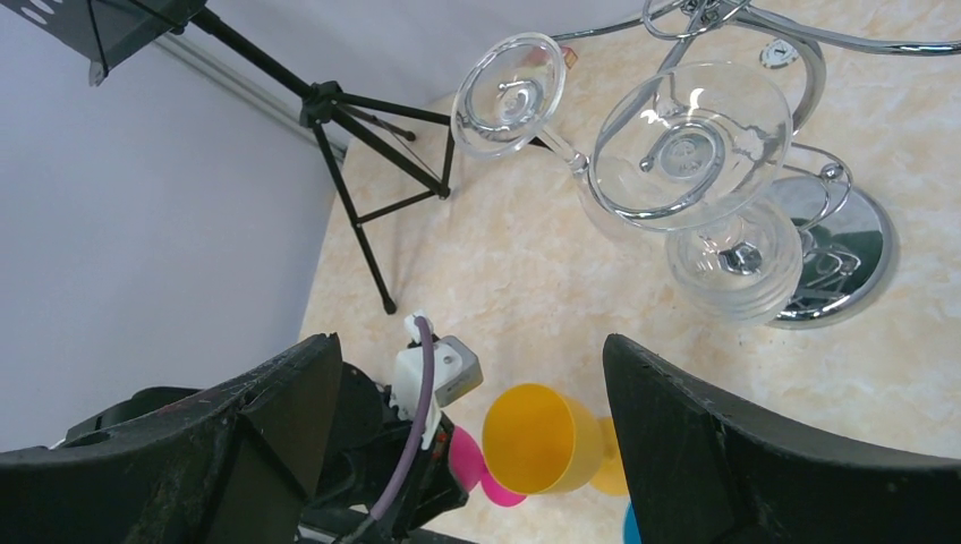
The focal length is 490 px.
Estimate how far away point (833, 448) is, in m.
0.068
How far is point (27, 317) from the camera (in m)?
0.657
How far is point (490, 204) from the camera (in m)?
0.728
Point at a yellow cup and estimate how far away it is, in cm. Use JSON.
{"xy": [552, 452], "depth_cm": 38.1}
